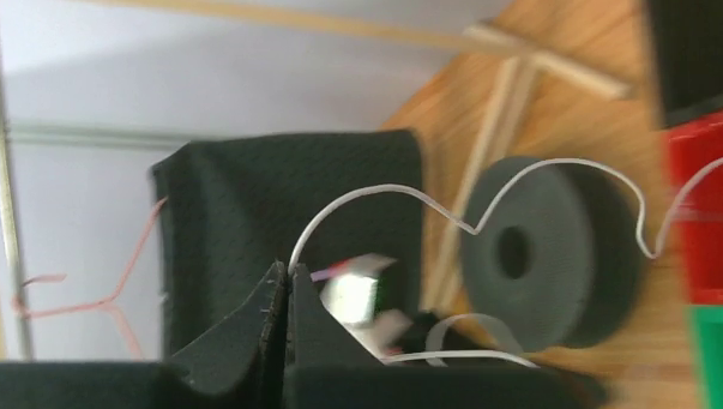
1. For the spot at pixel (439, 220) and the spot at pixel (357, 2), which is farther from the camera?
spot at pixel (439, 220)
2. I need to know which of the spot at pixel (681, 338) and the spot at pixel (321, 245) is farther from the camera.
spot at pixel (321, 245)
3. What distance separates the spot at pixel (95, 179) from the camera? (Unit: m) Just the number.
0.882
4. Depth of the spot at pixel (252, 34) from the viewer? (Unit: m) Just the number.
0.672
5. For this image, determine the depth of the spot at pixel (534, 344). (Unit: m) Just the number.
0.514
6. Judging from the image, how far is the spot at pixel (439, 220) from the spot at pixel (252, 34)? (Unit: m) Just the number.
0.384
